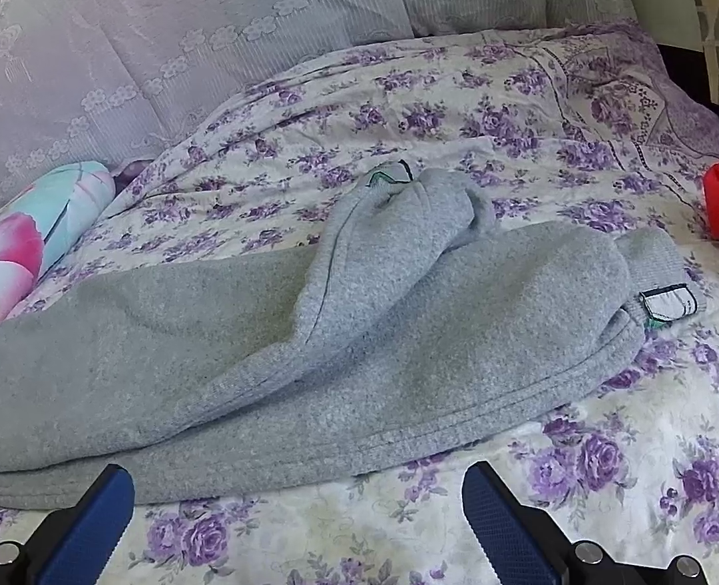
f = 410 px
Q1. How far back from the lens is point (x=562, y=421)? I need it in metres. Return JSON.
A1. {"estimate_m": 0.155}

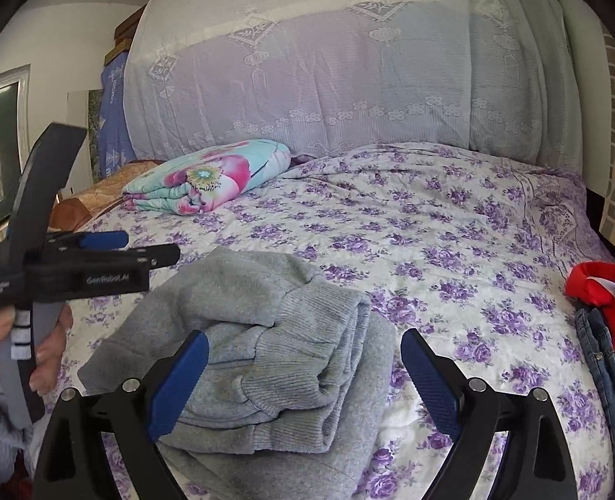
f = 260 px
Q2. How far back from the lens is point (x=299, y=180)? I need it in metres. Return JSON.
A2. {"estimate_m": 0.757}

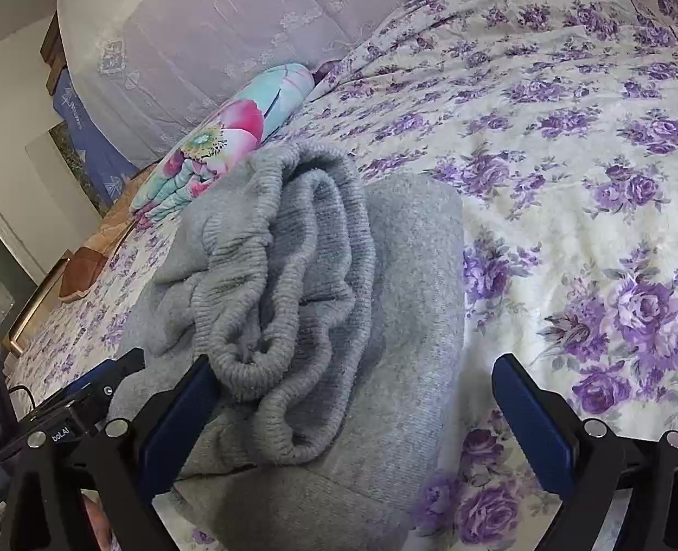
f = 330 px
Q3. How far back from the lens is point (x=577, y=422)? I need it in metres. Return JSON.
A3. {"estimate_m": 0.062}

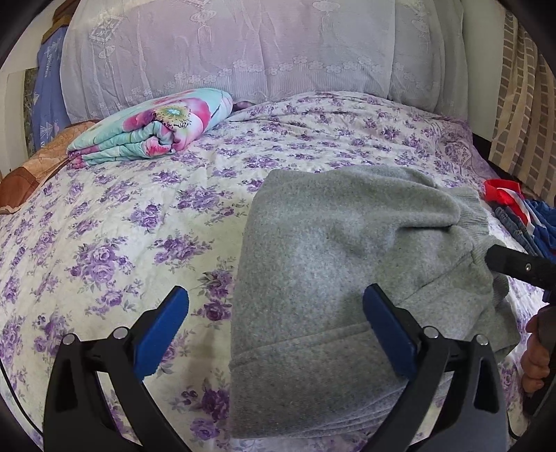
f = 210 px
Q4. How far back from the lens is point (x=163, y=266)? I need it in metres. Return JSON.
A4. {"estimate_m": 0.179}

